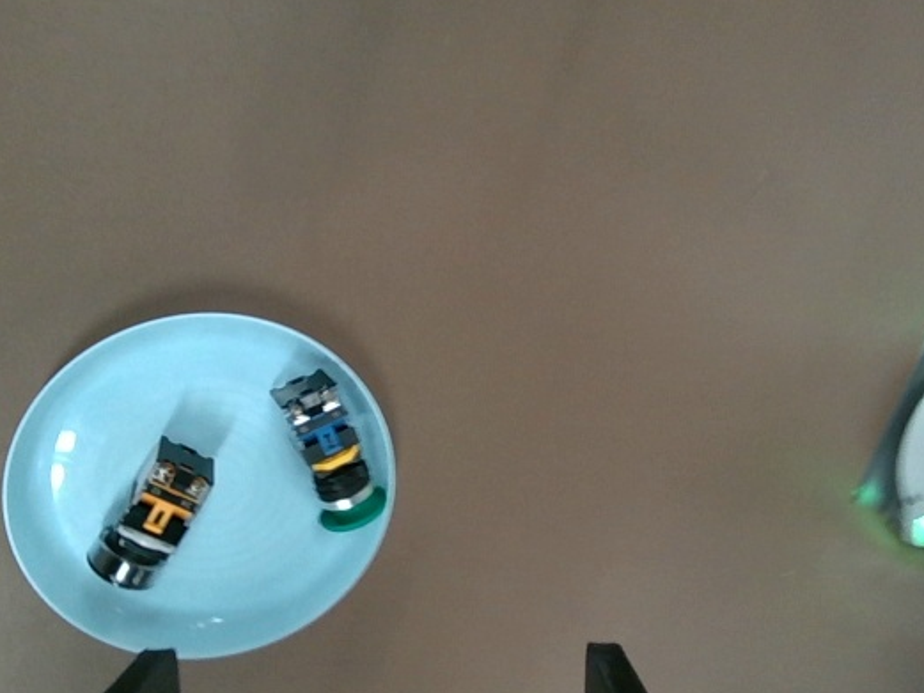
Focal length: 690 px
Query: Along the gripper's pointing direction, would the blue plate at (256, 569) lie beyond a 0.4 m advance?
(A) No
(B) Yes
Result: A
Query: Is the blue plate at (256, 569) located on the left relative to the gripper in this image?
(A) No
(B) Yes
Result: B
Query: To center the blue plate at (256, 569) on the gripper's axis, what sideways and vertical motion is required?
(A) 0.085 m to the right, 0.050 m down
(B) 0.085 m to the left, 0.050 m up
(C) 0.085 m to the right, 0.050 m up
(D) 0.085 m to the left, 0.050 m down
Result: D
